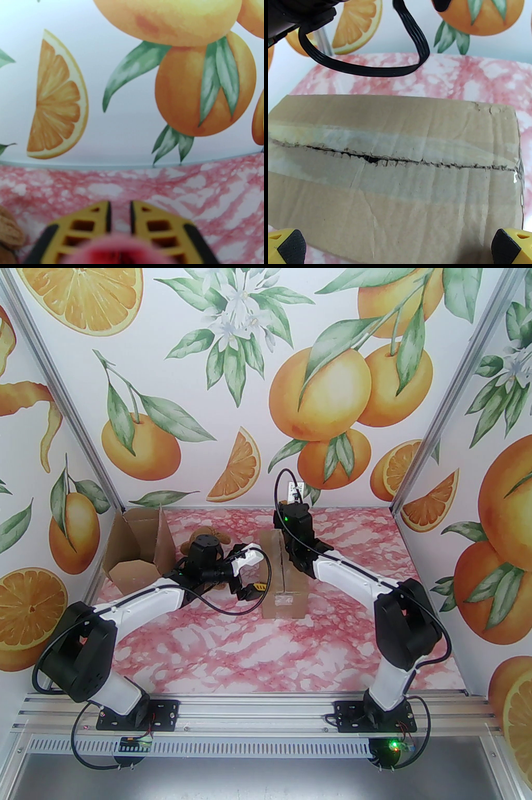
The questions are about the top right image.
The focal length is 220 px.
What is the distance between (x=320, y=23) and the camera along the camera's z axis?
99mm

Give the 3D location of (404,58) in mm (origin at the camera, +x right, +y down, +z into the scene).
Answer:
(14, -205, 588)

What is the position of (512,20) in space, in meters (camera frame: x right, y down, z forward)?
(0.319, -0.317, 0.487)

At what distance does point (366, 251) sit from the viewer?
0.109 metres

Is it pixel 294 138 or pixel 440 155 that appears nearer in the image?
pixel 440 155

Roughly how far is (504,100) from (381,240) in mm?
406

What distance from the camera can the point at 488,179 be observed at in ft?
0.411

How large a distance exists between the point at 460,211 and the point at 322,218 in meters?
0.085

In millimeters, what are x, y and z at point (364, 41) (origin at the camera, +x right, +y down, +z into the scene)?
(-117, -298, 670)

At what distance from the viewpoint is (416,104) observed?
17.8 cm

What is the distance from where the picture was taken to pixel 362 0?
560 millimetres

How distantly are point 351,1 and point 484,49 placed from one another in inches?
17.00

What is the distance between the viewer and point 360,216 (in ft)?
0.404

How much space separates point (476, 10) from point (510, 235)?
595 millimetres

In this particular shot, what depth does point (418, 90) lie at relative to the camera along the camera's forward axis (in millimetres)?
473

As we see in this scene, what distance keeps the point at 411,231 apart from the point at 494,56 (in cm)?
62.1

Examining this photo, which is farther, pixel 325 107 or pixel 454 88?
pixel 454 88

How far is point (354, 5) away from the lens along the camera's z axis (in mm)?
577

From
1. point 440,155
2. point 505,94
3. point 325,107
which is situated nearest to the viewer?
point 440,155

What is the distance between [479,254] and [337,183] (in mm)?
100

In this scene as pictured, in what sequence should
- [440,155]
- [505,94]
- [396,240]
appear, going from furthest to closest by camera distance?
[505,94], [440,155], [396,240]

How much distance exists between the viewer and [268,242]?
68 millimetres

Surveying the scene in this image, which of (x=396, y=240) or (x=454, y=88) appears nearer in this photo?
(x=396, y=240)
